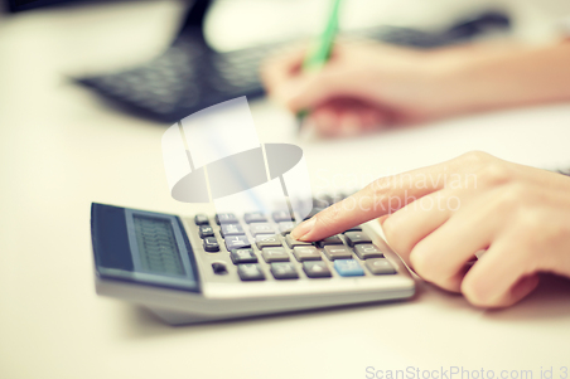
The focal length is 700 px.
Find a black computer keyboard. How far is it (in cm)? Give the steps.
Location: (240, 68)
Edges: (81, 83), (508, 19)
Apparent size = sqrt((508 - 81)^2 + (83 - 19)^2) = 432 px
True size ≈ 41.0 cm
Distance from the camera = focal length * true size / apparent size = 700 * 41.0 / 432 = 66.4 cm
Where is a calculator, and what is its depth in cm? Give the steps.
Location: (237, 266)
Edges: (93, 256), (411, 276)
Apparent size = sqrt((411 - 93)^2 + (276 - 256)^2) = 319 px
True size ≈ 16.6 cm
Distance from the camera = focal length * true size / apparent size = 700 * 16.6 / 319 = 36.4 cm
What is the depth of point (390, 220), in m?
0.39
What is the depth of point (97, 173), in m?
0.52
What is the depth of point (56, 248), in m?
0.42
